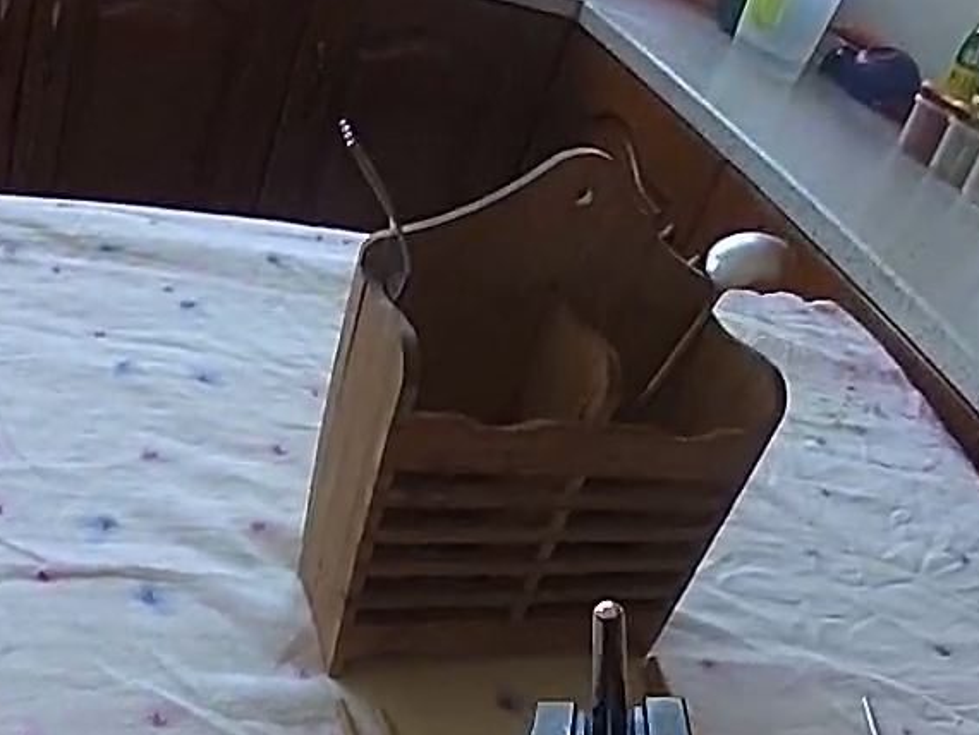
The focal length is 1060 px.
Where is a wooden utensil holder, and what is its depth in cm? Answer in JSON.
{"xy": [490, 493], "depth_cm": 34.8}
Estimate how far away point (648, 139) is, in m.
1.17
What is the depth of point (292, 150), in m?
1.36
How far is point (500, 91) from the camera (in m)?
1.40
